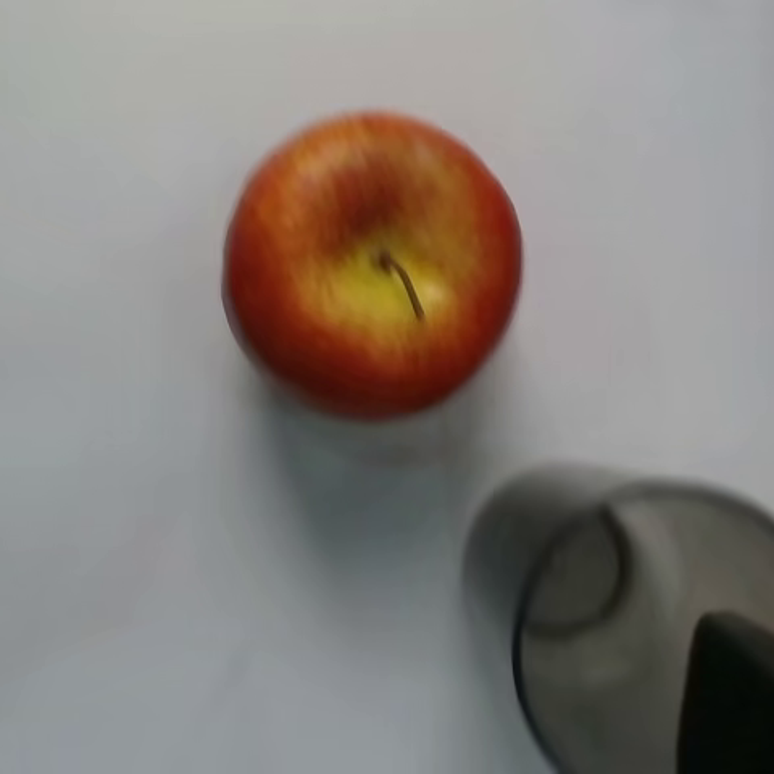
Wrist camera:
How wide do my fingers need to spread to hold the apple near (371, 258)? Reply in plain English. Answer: It's about 74 millimetres across.
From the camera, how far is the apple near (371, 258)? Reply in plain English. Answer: Maybe 237 millimetres.
